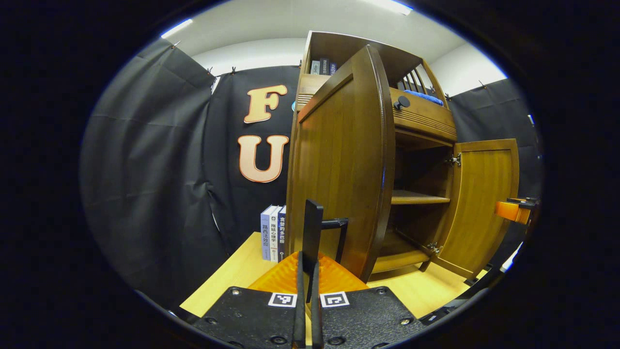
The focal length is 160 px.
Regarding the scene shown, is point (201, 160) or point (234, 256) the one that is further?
point (201, 160)

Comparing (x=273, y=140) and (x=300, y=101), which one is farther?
(x=273, y=140)

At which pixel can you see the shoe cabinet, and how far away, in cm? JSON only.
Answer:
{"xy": [422, 123], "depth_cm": 33.5}

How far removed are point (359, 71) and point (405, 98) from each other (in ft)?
0.908

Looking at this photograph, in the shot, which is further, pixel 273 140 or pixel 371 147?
pixel 273 140

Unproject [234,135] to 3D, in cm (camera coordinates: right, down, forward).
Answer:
(-48.4, -30.4, 88.8)

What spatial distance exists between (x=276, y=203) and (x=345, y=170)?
817 millimetres

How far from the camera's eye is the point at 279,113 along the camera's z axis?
86.5 cm

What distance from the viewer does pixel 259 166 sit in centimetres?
89.7

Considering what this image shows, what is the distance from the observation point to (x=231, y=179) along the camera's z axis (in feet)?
3.014

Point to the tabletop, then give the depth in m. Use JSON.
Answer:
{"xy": [232, 276], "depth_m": 0.381}

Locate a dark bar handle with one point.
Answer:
(336, 232)

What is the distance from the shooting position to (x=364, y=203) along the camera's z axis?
0.130 metres

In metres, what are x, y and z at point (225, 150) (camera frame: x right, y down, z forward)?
(-0.553, -0.198, 0.907)

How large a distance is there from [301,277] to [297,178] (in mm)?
277

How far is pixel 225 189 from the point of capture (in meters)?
0.913

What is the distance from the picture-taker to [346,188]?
6.47 inches

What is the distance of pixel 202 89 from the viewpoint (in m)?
0.730

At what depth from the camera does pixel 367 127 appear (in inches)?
5.13

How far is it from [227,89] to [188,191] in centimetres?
85.3
